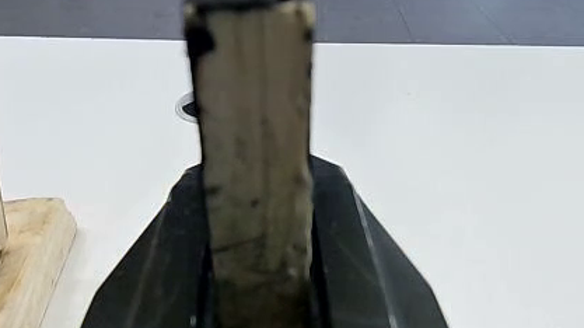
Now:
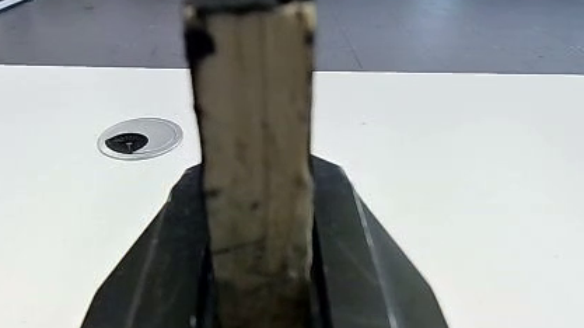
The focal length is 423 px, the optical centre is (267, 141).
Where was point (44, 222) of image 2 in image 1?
[139, 176]
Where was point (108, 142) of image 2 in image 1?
[185, 108]
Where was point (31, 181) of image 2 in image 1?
[123, 142]
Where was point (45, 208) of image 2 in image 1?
[138, 165]
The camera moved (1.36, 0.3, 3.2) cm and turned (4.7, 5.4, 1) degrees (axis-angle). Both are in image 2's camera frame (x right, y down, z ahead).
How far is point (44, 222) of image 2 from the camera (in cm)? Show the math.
Same point in image 1: (139, 176)
Lens distortion: small
Corrected for the turn = (139, 176) rotated by (-4.7, -5.4, -1) degrees = (93, 216)
Parallax in x = 93 - 44 = 49 px
Pixels from centre = 93 - 267 = -174 px
Depth = (focal length * move right - pixels from centre * move ahead) / parallax = (423 * 1.36 - (-174) * 3.2) / 49 = (575.28 - (-556.8)) / 49 = 1132.08 / 49 = 23.1 cm
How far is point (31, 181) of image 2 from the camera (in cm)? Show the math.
Same point in image 1: (123, 142)
Lens distortion: small
Corrected for the turn = (123, 142) rotated by (-4.7, -5.4, -1) degrees = (77, 180)
Parallax in x = 77 - 31 = 46 px
Pixels from centre = 77 - 267 = -190 px
Depth = (focal length * move right - pixels from centre * move ahead) / parallax = (423 * 1.36 - (-190) * 3.2) / 46 = (575.28 - (-608)) / 46 = 1183.28 / 46 = 25.7 cm
